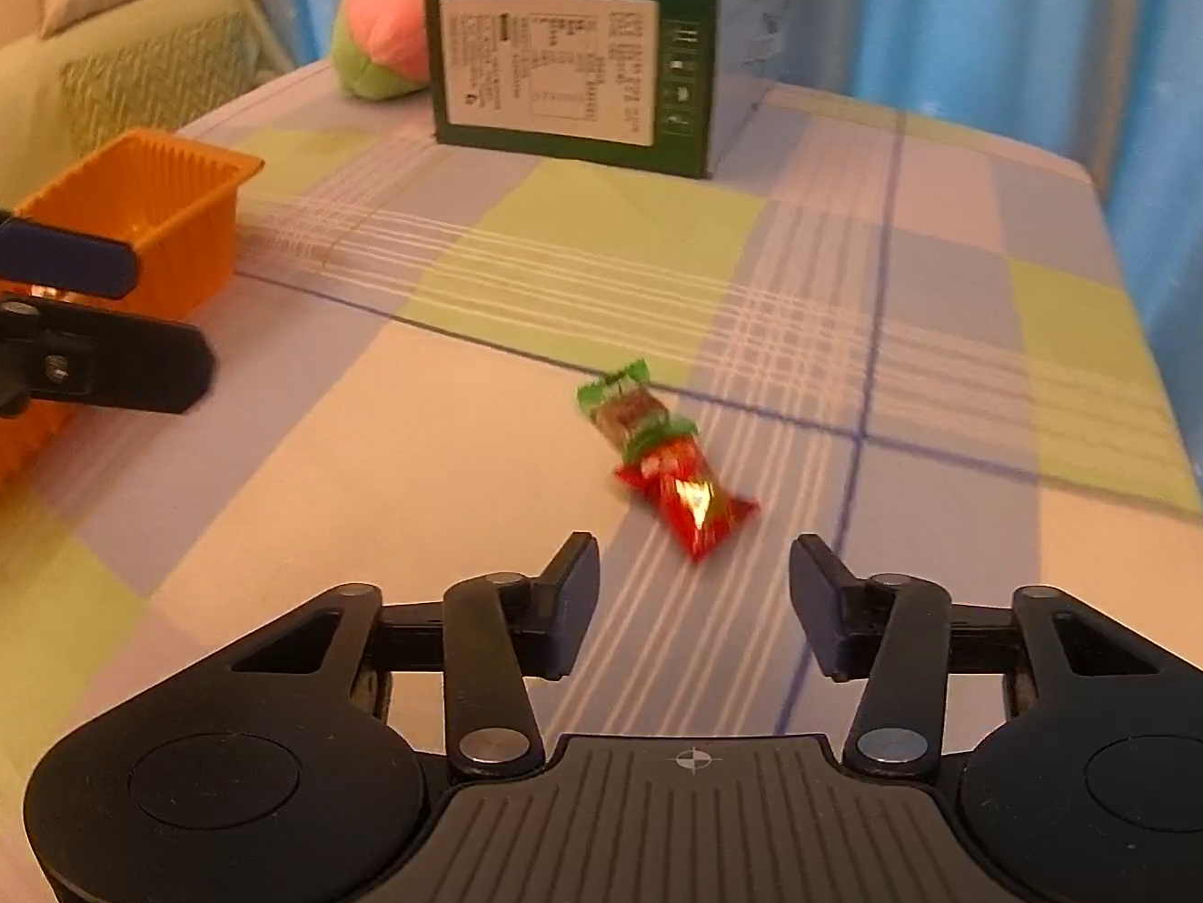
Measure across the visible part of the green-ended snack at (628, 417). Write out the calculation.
Real span ≈ 2.4 cm
Edge pixels: (605, 436), (656, 396)
Apparent span = sqrt((656 - 605)^2 + (436 - 396)^2) = 65 px
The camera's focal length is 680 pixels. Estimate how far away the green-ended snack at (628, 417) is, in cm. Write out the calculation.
Distance from the camera = focal length * real span / apparent span = 680 * 2.4 / 65 = 25.1 cm
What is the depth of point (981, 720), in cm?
17.2
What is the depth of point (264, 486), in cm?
22.9
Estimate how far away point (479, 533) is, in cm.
22.4
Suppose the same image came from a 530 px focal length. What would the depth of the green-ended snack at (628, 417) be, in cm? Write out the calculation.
Distance from the camera = focal length * real span / apparent span = 530 * 2.4 / 65 = 19.6 cm
